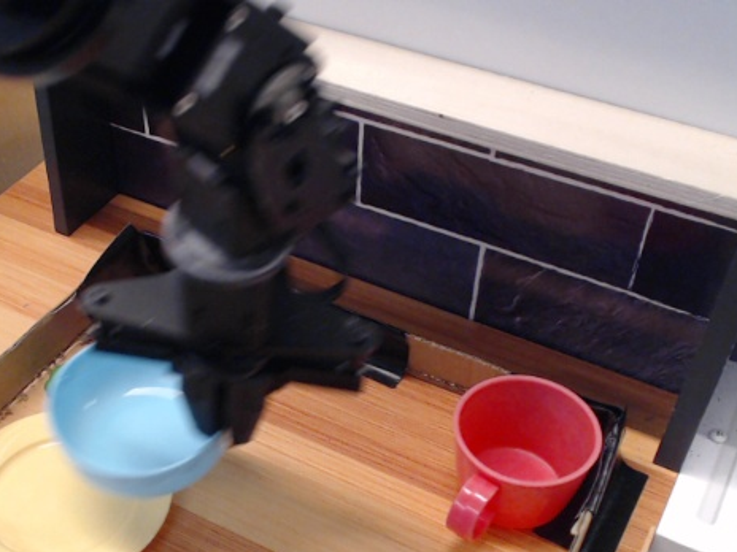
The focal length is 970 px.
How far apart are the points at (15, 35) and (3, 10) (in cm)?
1.1
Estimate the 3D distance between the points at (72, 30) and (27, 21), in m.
0.008
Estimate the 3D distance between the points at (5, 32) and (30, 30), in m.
0.006
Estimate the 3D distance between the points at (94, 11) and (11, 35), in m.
0.016
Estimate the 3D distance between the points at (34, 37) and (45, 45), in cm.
0.3
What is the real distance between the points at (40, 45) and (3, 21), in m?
0.008
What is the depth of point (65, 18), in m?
0.169
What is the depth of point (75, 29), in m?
0.173
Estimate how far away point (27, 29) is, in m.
0.173
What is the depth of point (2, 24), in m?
0.175
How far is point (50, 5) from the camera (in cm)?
17.0
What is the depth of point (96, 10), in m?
0.172
